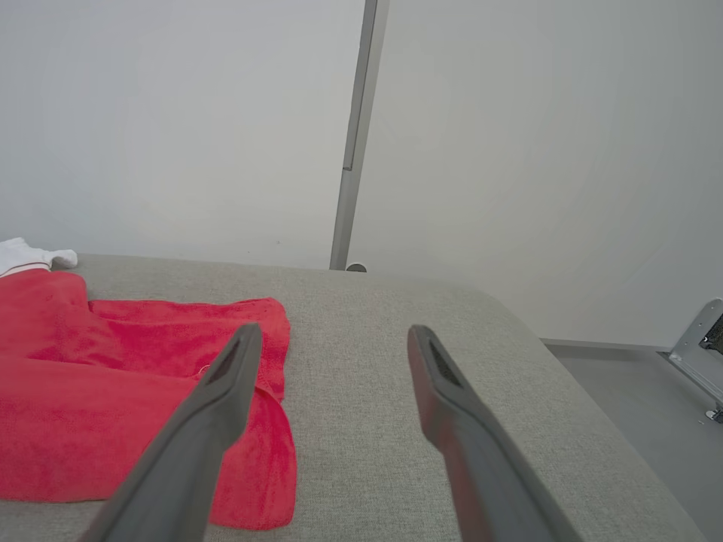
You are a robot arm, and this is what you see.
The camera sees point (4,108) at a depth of 19 in.
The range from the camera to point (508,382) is 14 in.
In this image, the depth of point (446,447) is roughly 3 in.
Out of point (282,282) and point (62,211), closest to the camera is point (282,282).
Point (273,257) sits 27 in from the camera.
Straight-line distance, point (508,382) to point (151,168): 23 in.
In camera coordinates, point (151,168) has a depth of 22 in.
